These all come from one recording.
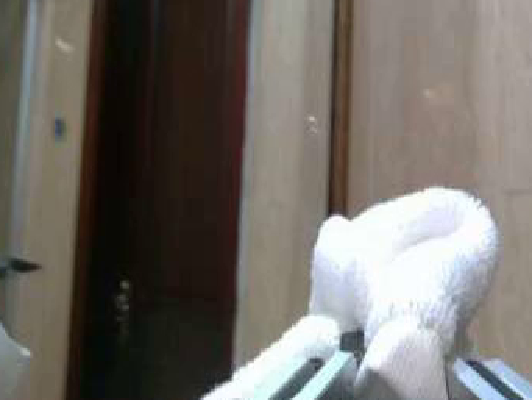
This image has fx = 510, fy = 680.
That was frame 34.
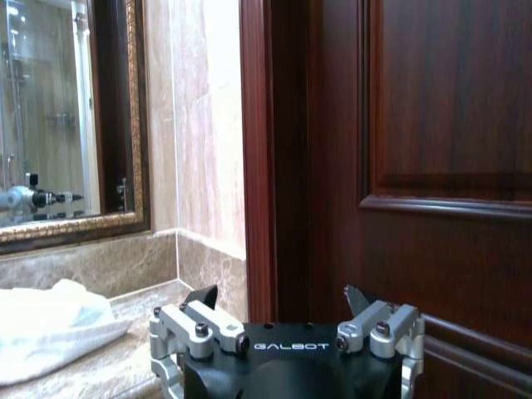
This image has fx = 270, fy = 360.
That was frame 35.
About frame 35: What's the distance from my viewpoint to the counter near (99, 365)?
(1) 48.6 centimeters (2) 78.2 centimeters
1
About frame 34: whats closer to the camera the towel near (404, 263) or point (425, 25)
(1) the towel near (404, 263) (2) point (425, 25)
1
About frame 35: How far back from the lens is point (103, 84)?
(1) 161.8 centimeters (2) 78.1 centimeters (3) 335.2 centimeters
1
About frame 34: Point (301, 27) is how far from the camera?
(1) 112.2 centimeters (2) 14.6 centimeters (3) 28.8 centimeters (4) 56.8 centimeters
1
